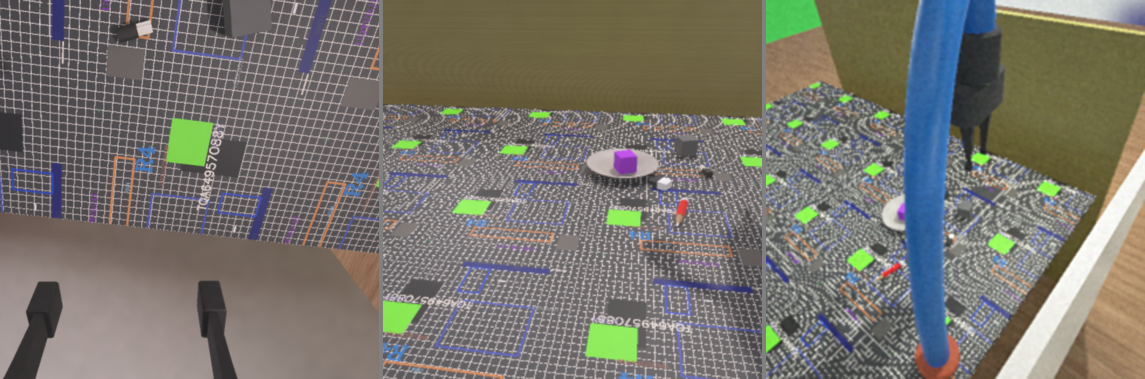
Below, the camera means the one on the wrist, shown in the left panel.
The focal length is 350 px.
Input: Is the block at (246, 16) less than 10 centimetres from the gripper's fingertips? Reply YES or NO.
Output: NO
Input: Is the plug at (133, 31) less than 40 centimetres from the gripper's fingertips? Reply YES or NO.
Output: YES
